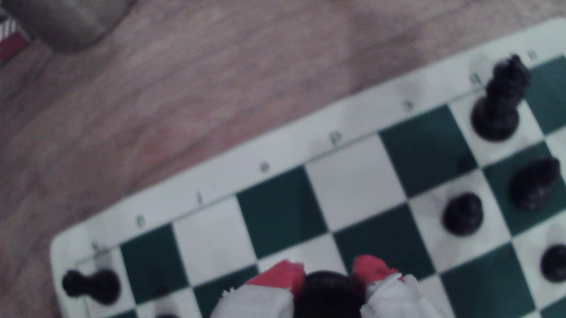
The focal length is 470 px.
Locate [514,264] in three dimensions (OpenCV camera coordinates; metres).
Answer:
(0.103, 0.047, 0.181)

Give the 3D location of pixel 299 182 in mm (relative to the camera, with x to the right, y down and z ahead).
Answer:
(8, 11, 223)

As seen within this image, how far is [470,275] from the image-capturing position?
186 mm

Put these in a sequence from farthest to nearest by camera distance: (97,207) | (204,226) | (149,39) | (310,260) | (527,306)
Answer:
(149,39)
(97,207)
(204,226)
(310,260)
(527,306)

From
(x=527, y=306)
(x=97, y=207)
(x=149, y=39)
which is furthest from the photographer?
(x=149, y=39)

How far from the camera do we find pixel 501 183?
19.4 centimetres

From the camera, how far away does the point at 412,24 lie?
0.232 m

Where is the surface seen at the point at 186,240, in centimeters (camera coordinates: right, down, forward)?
(-5.0, 4.2, 23.2)

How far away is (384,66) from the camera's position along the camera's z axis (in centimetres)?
22.9

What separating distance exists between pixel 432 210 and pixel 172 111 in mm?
152

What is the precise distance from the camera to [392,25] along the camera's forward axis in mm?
235

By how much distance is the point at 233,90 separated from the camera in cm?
25.1

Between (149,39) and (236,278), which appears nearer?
(236,278)

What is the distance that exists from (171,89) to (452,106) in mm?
157

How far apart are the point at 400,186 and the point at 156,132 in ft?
0.454

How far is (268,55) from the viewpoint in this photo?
9.90 inches

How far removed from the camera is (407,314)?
8.0cm

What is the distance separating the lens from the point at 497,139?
0.649ft

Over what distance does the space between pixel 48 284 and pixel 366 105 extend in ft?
0.733

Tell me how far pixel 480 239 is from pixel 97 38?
27.4 centimetres

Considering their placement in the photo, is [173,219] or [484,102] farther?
[173,219]

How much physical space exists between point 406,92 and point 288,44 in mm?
71

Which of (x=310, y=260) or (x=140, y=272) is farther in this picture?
(x=140, y=272)
